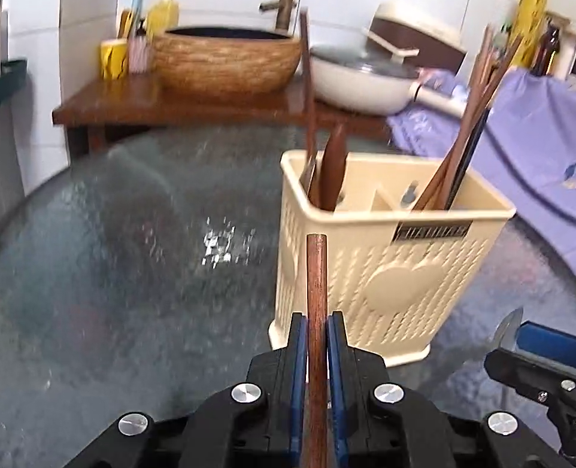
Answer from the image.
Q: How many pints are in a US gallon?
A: There are 8 pints in a US gallon.
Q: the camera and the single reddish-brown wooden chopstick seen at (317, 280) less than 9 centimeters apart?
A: Nope
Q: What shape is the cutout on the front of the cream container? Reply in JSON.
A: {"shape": "heart"}
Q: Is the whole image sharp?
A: No, some areas look smeared.
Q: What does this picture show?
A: A cream perforated container holding sticks and utensils stands on a dark tabletop, with a brown basket and a white pan behind it and a thin brown stick upright near the gripper.
